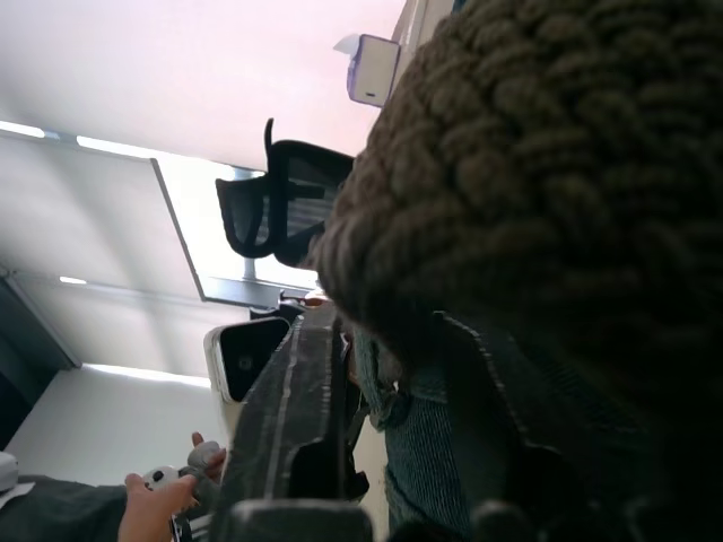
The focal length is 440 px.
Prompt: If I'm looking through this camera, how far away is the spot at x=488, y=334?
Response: about 3.1 inches

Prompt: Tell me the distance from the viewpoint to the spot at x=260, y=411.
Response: about 2.5 inches

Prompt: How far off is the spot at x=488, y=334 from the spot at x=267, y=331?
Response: about 6.8 inches

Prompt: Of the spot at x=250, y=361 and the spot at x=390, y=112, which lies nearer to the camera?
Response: the spot at x=390, y=112

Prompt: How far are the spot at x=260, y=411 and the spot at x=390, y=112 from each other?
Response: about 2.1 inches

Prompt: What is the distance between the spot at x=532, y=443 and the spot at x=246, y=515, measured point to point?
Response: about 1.5 inches

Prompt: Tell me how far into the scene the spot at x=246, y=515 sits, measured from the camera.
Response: about 2.0 inches

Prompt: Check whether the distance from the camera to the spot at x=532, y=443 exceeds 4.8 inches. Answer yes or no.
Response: no

